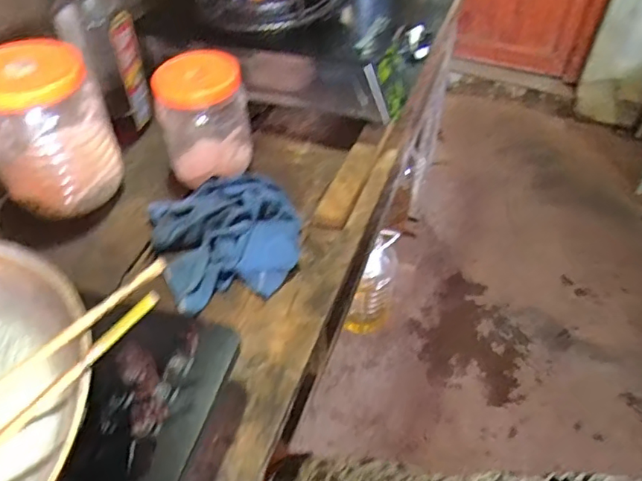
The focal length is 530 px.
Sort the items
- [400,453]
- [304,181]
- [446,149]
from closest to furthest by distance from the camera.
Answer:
1. [304,181]
2. [400,453]
3. [446,149]

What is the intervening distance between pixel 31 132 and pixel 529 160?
172.0cm

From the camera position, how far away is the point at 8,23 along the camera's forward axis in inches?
23.52

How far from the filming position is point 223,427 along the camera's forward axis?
0.44 metres

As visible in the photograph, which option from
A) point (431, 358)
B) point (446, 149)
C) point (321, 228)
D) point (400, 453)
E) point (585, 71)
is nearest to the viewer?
point (321, 228)

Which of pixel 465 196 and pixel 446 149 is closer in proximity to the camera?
pixel 465 196

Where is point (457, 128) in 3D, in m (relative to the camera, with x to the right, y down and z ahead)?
(0.527, -0.432, 2.046)

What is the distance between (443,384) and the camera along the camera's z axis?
139.6 centimetres

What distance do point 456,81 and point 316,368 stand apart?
2.01 meters

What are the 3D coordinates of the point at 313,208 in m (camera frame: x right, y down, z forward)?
(-0.008, -0.037, 0.626)

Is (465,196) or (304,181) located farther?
(465,196)

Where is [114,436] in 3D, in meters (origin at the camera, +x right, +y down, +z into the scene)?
(-0.154, 0.146, 0.395)

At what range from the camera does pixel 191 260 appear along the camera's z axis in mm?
565

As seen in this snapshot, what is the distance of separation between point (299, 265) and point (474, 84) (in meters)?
2.05

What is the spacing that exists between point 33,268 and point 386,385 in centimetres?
110.2

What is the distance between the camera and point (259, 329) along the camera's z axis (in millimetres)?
517

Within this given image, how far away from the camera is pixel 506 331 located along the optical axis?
1506 mm

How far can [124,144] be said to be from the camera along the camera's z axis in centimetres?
71.1

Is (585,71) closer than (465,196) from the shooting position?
No

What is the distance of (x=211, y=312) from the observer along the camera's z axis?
532 millimetres

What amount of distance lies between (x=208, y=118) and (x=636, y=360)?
4.364 feet

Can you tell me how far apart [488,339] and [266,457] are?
1166mm

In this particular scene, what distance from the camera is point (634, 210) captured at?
182.5 cm
